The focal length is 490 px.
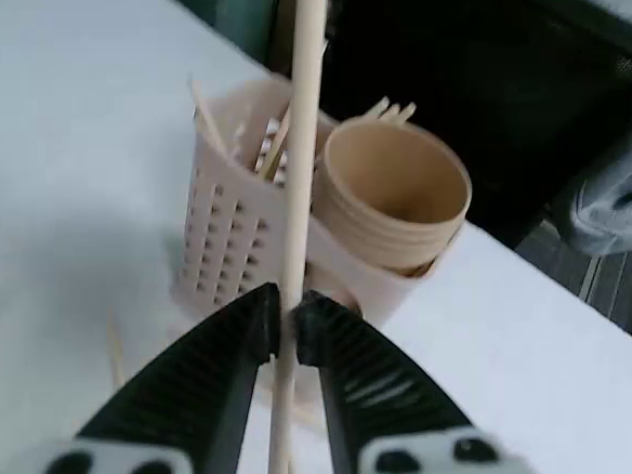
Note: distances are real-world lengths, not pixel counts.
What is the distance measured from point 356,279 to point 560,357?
0.28 metres

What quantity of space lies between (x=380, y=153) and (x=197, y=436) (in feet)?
0.69

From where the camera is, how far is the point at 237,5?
43.07 inches

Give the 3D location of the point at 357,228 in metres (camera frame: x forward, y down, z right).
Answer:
(0.224, -0.004, 0.019)

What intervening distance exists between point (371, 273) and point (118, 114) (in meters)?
0.35

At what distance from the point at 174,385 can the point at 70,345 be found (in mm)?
288

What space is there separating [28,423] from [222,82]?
15.06 inches

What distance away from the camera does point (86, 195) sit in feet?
1.37

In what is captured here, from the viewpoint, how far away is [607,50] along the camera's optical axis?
0.50 m

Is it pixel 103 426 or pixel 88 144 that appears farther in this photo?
pixel 88 144

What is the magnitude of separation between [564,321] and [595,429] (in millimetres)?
97

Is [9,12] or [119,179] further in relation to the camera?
[9,12]

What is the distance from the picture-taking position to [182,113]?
0.50 metres

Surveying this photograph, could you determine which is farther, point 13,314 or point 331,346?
point 13,314

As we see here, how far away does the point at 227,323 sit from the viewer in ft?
0.39

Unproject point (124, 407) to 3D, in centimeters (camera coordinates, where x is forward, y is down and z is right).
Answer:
(8.9, 3.1, -3.4)

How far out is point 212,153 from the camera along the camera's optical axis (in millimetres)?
254

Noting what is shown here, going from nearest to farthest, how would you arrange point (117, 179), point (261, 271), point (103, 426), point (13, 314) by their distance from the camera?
point (103, 426)
point (261, 271)
point (13, 314)
point (117, 179)

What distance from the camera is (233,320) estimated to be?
119 millimetres

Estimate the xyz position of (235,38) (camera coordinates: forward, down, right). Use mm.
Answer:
(1152, -466, -189)

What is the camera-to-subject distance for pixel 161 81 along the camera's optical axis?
1.713ft

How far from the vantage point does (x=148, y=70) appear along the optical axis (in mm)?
527

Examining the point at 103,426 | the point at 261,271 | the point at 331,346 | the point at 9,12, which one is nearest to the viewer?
the point at 103,426
